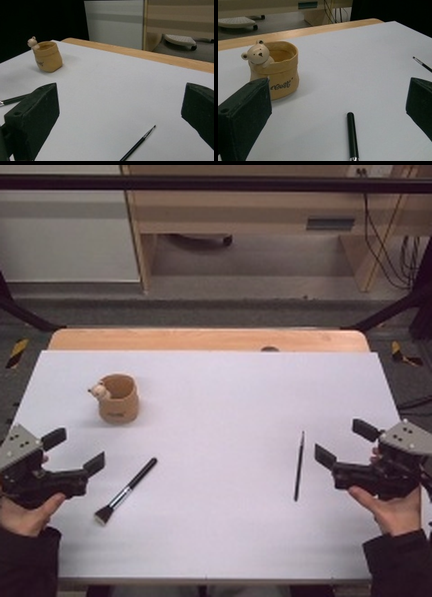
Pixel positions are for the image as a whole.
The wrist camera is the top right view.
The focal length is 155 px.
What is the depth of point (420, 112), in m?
0.081
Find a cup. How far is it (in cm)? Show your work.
Position in the image: (277, 68)
Opposite edges: (250, 70), (297, 69)
Size in pixels = √((297 − 250)² + (70 − 69)²) = 47 px
Actual size ≈ 7.2 cm
Distance = focal length × actual size / size in pixels = 155 × 7.2 / 47 = 23.7 cm
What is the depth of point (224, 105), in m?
0.065
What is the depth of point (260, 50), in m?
0.202
